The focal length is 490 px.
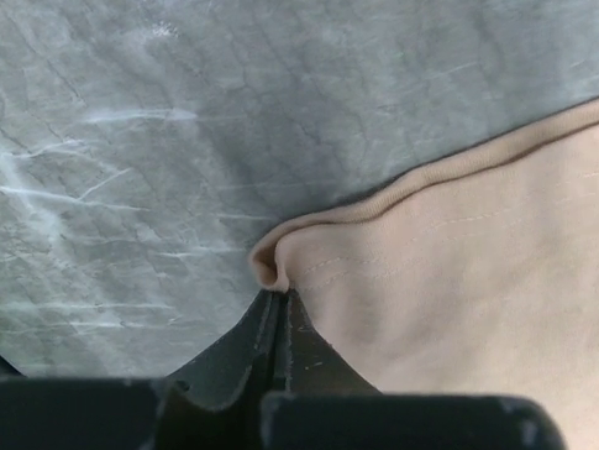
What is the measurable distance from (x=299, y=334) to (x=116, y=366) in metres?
0.100

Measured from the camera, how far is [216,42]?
0.111 m

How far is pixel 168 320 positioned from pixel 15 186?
0.062 metres

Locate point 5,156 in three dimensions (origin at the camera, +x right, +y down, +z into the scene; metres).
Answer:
(-0.075, -0.018, 0.124)

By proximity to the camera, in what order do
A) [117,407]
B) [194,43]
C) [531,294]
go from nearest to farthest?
[117,407]
[194,43]
[531,294]

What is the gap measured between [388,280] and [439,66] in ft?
0.217

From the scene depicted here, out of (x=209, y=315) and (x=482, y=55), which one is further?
(x=209, y=315)

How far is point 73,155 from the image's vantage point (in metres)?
0.125

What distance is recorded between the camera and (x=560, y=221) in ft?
0.464

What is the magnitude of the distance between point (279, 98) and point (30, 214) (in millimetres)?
77

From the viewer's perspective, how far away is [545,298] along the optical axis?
16.0 centimetres

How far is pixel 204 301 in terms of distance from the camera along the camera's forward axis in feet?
0.511

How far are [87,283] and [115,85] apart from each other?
2.57 inches

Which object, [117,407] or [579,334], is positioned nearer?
[117,407]

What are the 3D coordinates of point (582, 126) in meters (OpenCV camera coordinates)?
(0.074, -0.026, 0.126)

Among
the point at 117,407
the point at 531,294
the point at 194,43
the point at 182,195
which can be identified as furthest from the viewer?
the point at 531,294

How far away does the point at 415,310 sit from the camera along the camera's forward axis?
161mm

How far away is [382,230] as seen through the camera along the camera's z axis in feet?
0.464

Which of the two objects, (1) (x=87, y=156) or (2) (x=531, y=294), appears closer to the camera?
(1) (x=87, y=156)

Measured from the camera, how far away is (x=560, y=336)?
0.172 m

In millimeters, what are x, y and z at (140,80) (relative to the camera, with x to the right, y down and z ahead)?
(-38, -34, 115)

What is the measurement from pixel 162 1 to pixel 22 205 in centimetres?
6.9

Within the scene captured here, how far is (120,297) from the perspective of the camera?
6.02 inches
